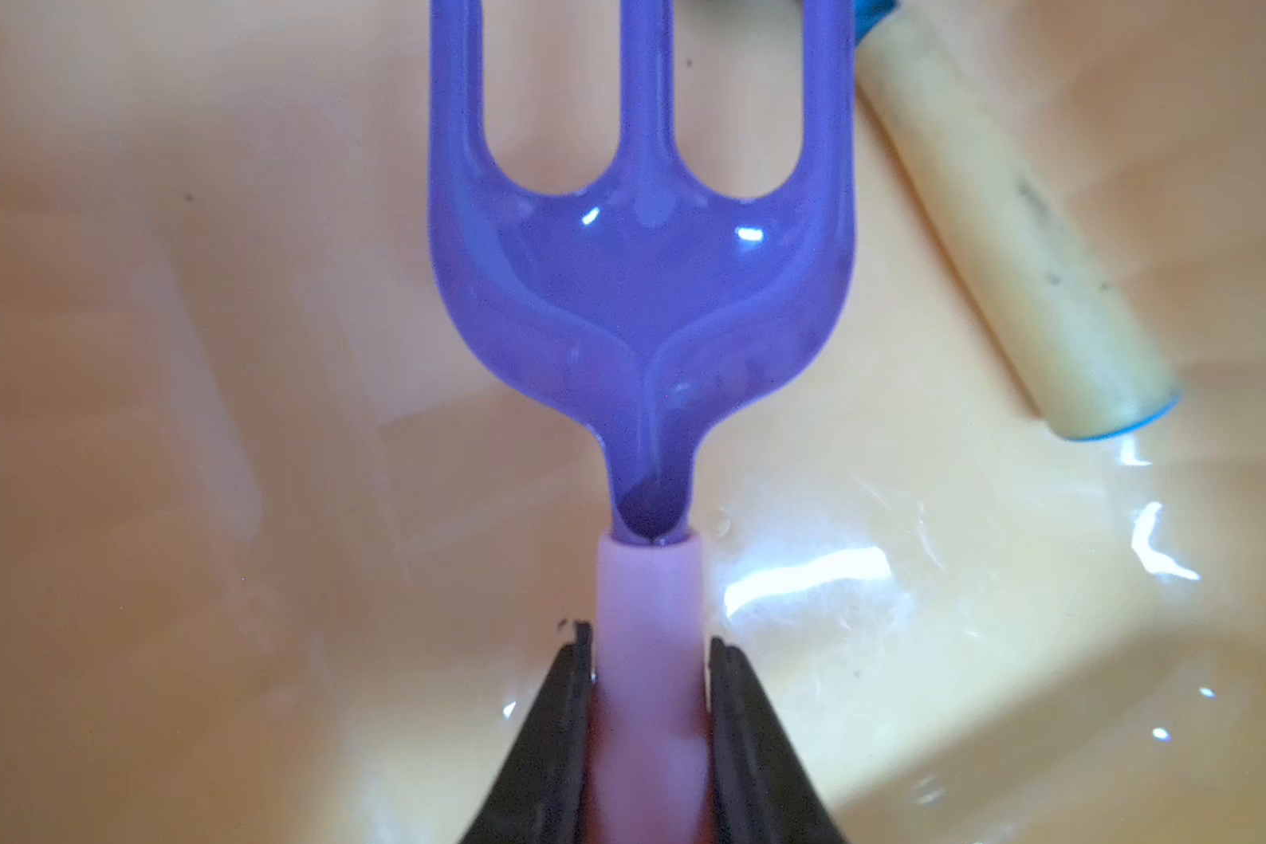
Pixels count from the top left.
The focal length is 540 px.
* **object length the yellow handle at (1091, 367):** 100 mm
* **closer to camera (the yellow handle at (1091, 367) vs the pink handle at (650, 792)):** the pink handle
